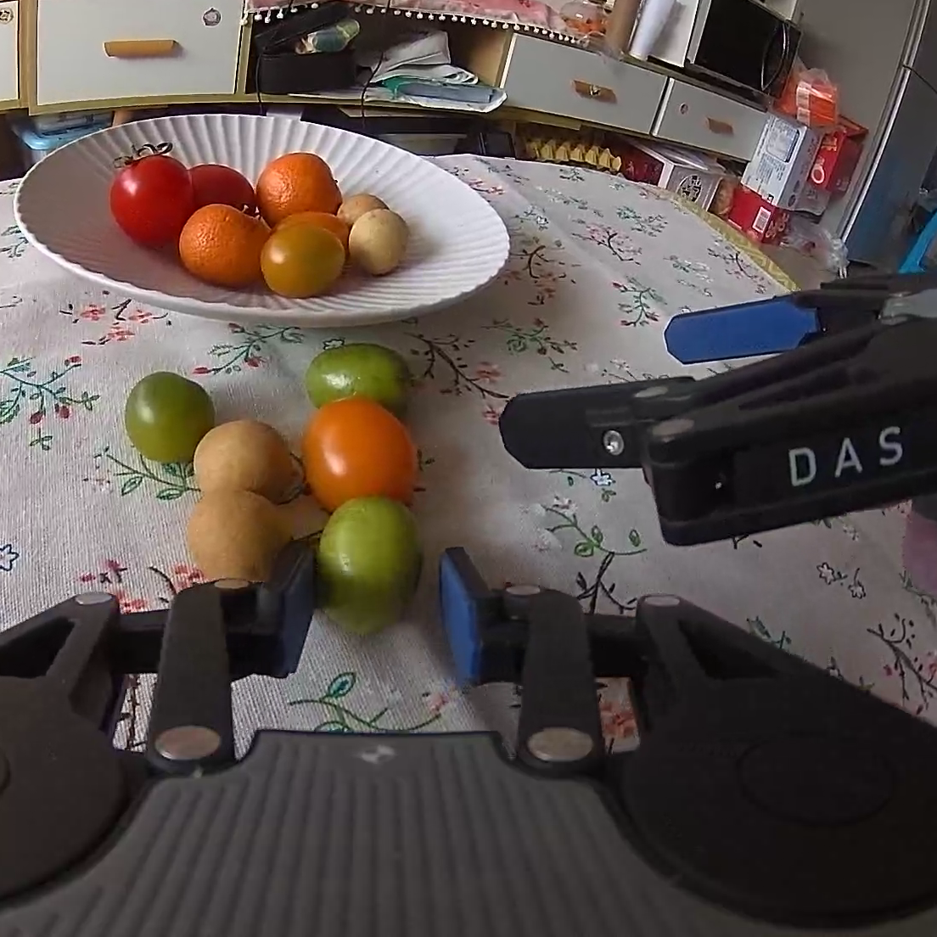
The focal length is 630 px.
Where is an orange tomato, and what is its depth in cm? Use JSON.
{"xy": [360, 451], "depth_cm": 17.0}
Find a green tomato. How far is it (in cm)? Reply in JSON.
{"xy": [368, 575], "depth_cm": 14.4}
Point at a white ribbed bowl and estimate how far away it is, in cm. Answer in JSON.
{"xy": [456, 233], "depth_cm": 27.6}
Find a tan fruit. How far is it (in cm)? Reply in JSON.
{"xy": [237, 535], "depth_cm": 14.7}
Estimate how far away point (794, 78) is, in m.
1.309
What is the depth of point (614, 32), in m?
1.203
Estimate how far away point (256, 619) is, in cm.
10.0
